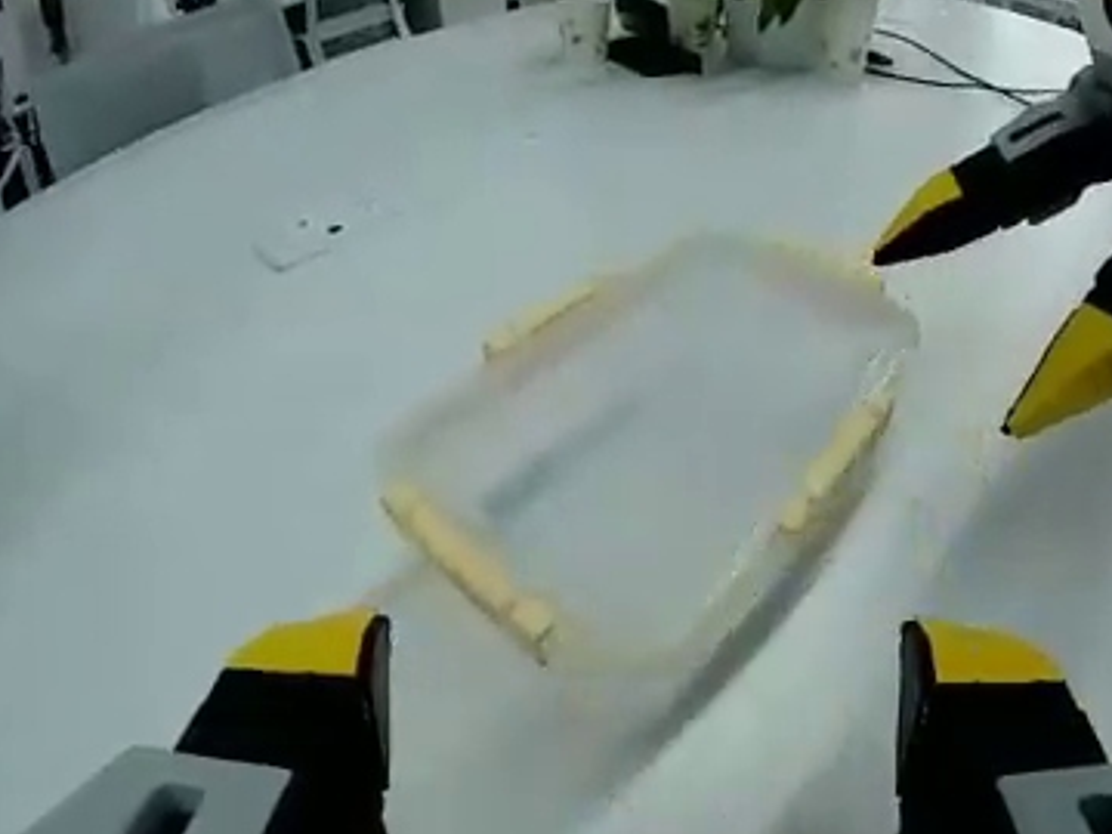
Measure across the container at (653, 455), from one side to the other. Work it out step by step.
Actual span ~ 13.4 cm
Edge pixels: (546, 310), (805, 579)
Apparent span = sqrt((805 - 546)**2 + (579 - 310)**2) = 373 px
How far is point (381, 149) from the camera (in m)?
0.55
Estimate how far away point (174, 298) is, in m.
0.37
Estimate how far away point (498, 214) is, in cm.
43.6
